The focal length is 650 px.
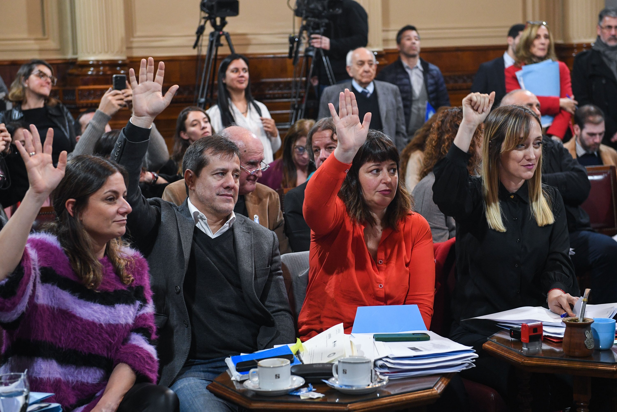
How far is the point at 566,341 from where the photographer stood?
74.8 inches

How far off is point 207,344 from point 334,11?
3924mm

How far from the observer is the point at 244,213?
310cm

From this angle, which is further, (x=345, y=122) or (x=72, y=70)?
(x=72, y=70)

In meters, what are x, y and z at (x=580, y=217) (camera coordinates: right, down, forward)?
(1.54, 0.07, 3.69)

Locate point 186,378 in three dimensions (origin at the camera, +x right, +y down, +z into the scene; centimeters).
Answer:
(-41, 58, 219)

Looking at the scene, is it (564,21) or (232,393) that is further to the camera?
(564,21)

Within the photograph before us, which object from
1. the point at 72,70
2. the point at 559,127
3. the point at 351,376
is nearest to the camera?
the point at 351,376

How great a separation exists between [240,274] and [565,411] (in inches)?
48.9

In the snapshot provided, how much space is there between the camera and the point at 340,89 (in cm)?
501

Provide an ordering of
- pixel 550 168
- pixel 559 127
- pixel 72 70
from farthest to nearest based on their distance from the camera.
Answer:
pixel 72 70 → pixel 559 127 → pixel 550 168

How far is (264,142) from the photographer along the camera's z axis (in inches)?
189

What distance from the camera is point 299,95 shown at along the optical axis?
6039 millimetres

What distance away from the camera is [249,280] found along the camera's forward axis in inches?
91.6

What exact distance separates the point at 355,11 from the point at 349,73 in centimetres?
90

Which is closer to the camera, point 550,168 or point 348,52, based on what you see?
point 550,168

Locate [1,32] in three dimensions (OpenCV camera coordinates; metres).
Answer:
(-2.86, -1.61, 6.08)

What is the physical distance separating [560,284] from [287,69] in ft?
14.8

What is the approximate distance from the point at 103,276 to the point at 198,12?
4874 mm

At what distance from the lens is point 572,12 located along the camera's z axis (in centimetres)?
684

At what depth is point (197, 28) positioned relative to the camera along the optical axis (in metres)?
6.10

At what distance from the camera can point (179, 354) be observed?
2238 mm

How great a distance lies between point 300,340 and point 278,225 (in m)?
1.02
